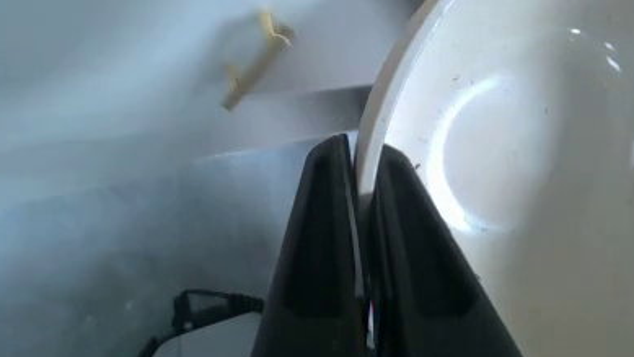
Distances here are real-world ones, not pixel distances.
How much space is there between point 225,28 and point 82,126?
176 millimetres

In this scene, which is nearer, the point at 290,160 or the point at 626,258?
the point at 626,258

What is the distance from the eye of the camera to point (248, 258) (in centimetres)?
100.0

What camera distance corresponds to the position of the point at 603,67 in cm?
15.4

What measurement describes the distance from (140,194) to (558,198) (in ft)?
2.80

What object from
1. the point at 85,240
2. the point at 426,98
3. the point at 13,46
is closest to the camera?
the point at 426,98

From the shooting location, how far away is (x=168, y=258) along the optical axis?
0.94 metres

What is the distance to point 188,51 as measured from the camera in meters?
0.34

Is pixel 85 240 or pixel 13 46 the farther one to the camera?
pixel 85 240

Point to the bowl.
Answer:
(613,162)

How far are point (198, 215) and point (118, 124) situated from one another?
20.71 inches

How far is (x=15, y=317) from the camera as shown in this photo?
2.725 ft

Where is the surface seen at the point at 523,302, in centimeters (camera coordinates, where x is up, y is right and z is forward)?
(-3.8, 6.4, 16.3)

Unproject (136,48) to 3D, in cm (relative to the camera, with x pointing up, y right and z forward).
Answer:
(7.5, -10.3, 30.3)

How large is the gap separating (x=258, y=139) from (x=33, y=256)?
410 mm

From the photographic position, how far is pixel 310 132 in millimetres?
969

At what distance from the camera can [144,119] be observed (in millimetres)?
472

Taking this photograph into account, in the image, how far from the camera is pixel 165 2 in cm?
26.0
